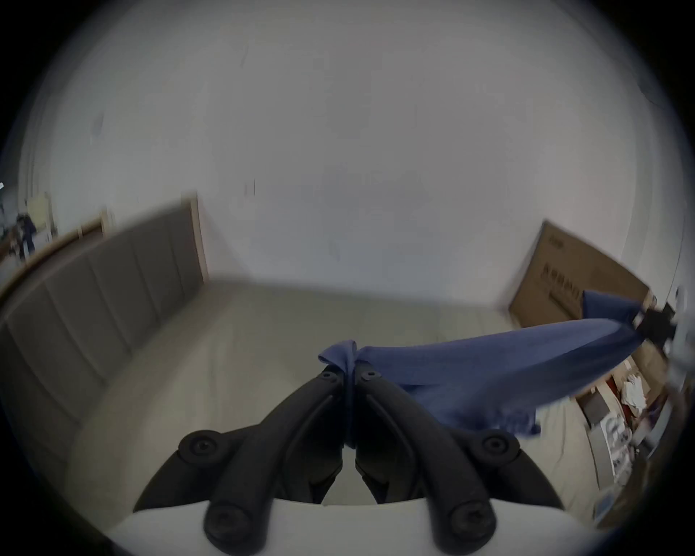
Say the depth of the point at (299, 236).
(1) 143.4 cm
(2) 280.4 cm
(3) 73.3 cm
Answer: 3
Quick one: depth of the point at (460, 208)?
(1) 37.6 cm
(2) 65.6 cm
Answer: 2
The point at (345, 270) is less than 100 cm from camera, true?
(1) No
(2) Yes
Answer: 2
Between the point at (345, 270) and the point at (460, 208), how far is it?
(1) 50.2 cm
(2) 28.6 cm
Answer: 1
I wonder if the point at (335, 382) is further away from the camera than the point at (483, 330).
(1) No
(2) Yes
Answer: 1
